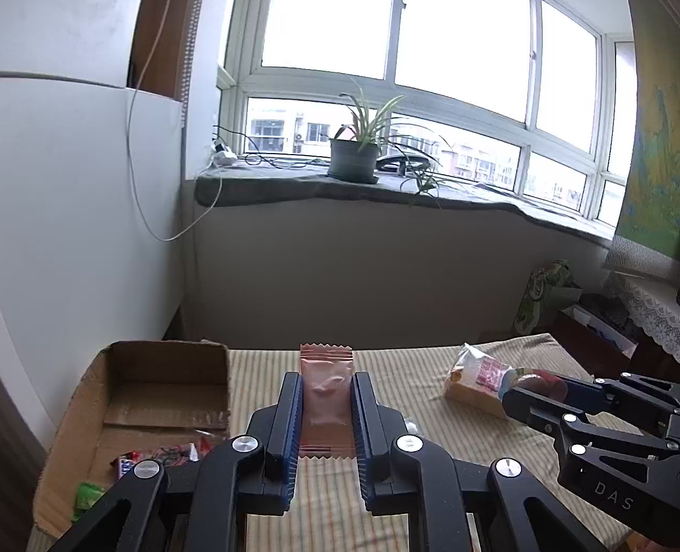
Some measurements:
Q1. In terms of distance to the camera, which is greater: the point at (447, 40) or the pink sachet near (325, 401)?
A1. point at (447, 40)

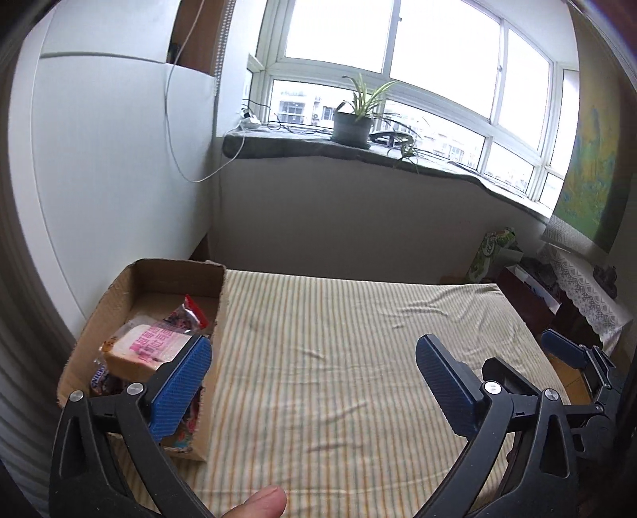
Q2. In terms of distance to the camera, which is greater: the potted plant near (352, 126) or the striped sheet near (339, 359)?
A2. potted plant

